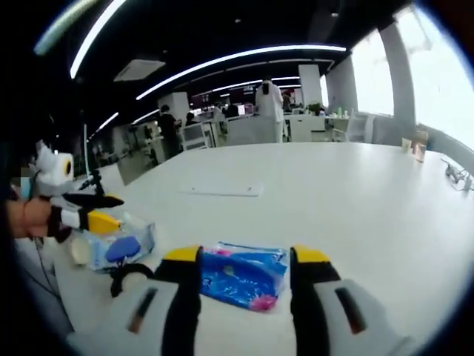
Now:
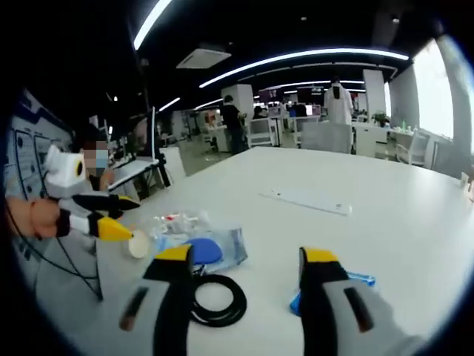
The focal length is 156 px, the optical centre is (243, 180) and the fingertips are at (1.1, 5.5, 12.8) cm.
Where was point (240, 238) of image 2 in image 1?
[152, 231]
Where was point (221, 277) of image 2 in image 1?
[139, 265]
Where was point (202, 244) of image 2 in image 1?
[125, 241]
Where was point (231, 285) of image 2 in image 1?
[150, 273]
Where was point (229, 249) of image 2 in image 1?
[145, 241]
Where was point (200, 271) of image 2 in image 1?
[121, 262]
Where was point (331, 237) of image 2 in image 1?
[239, 218]
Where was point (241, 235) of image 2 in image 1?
[153, 228]
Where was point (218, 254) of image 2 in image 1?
[135, 247]
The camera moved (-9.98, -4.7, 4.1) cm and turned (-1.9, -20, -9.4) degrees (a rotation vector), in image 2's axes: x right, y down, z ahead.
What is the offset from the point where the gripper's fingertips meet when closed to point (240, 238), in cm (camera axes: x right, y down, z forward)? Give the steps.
Same point in image 1: (152, 231)
Lens distortion: too large to triangulate
Estimated depth ≈ 31.5 cm
Right of the camera ≈ -0.7 cm
Down from the camera ≈ 12.4 cm
From the fingertips = (right, down, depth) - fingertips = (-0.7, 12.4, 31.5) - (1.1, 5.5, 12.8) = (-1.8, 6.9, 18.7) cm
Between the fingers? no
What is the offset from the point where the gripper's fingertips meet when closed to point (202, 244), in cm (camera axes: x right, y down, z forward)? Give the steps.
Same point in image 1: (125, 241)
Lens distortion: too large to triangulate
Estimated depth ≈ 32.3 cm
Right of the camera ≈ -9.3 cm
Down from the camera ≈ 14.5 cm
From the fingertips = (right, down, depth) - fingertips = (-9.3, 14.5, 32.3) - (1.1, 5.5, 12.8) = (-10.4, 9.0, 19.5) cm
Between the fingers? no
